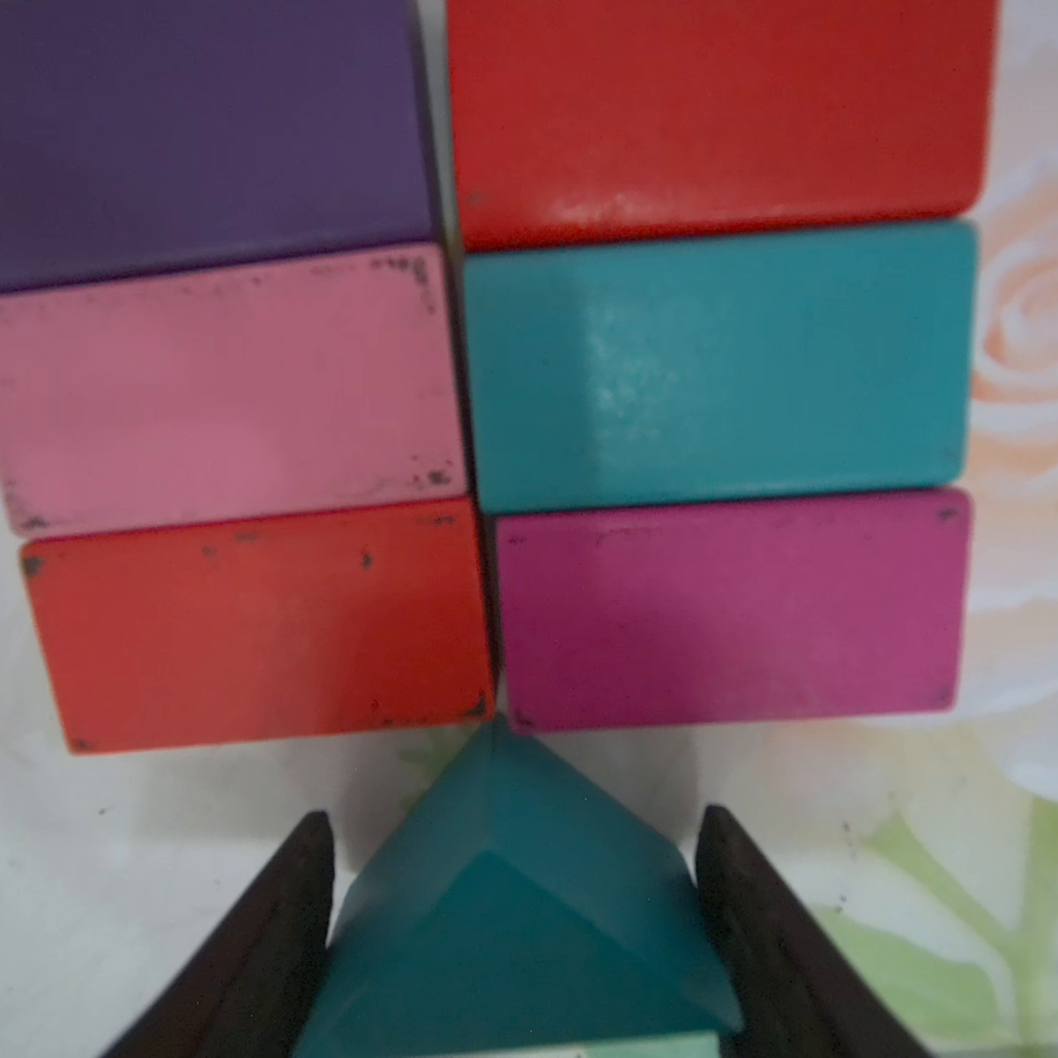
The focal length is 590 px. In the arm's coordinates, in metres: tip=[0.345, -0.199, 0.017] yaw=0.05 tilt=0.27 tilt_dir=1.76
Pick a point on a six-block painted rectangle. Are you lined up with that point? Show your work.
Six-block painted rectangle: at (212, 393)
Spot straight below the gripper: (520, 847)
Offset right in the image ~ -0.040 m
Offset up in the image ~ 0.068 m
Image right, in the arm's axes = (cos(yaw), sin(yaw)) = (cos(0.05), sin(0.05)) = (0.999, 0.050)
Image up, in the arm's axes = (-sin(yaw), cos(yaw)) = (-0.050, 0.999)
Move = offset right * image right + offset up * image up = -0.040 * (0.999, 0.050) + 0.068 * (-0.050, 0.999) = (-0.043, 0.066) m
Goal = tip + move = (0.345, -0.199) + (-0.043, 0.066) = (0.302, -0.133) m
Length of the move = sqrt((-0.043)**2 + 0.066**2) = 0.079 m
Lined up (within 0.02 m)? 0.079 >= 0.02, so no
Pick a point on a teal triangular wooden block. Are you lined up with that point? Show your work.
Teal triangular wooden block: at (517, 916)
Spot straight below the gripper: (520, 847)
Offset right in the image ~ 0.001 m
Offset up in the image ~ 0.011 m (as if seen from straight overhead; perspective puts the point's pixel below the landing spot)
Image right, in the arm's axes = (cos(yaw), sin(yaw)) = (cos(0.05), sin(0.05)) = (0.999, 0.050)
Image up, in the arm's axes = (-sin(yaw), cos(yaw)) = (-0.050, 0.999)
Move = offset right * image right + offset up * image up = 0.001 * (0.999, 0.050) + 0.011 * (-0.050, 0.999) = (0.000, 0.011) m
Goal = tip + move = (0.345, -0.199) + (0.000, 0.011) = (0.345, -0.188) m
Length of the move = sqrt(0.000**2 + 0.011**2) = 0.011 m
Lined up (within 0.02 m)? 0.011 < 0.02, so yes
